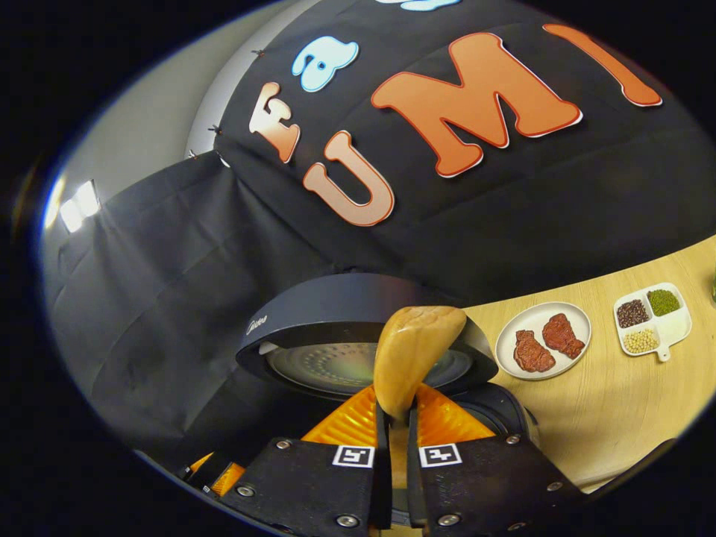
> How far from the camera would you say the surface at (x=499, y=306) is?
565 millimetres
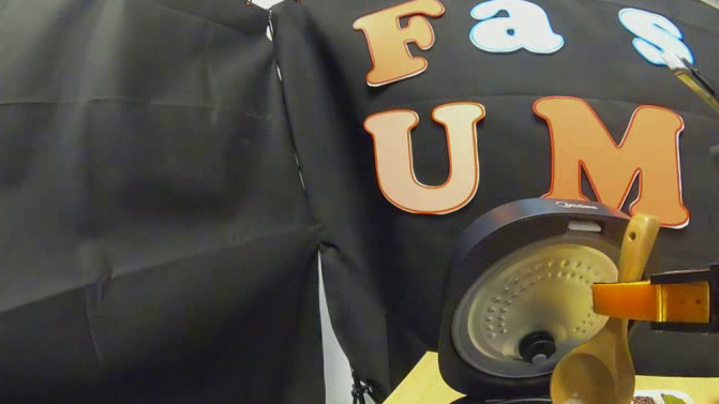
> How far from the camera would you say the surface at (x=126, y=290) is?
503 millimetres
